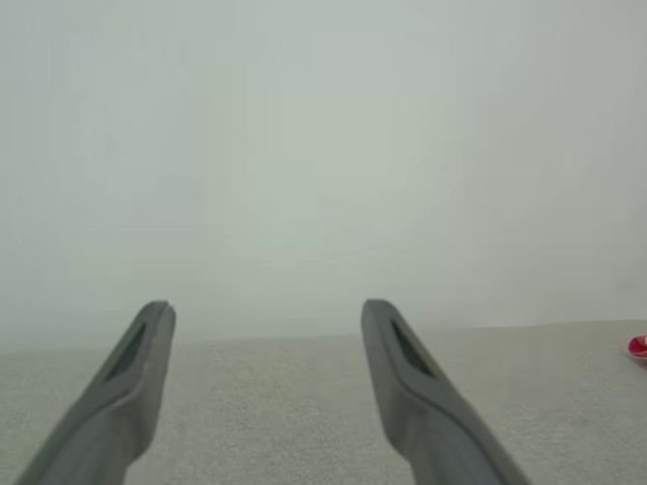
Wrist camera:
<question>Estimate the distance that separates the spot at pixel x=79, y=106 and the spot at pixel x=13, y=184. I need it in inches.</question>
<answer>4.2 in.</answer>
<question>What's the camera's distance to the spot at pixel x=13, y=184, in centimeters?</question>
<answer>44.3 cm.</answer>
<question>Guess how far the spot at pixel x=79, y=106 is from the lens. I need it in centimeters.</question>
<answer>44.3 cm.</answer>
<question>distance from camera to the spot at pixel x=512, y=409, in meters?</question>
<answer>0.344 m.</answer>
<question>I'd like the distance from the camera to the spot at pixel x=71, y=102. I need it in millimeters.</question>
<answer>439 mm.</answer>
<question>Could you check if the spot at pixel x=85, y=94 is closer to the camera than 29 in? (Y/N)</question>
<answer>Y.</answer>
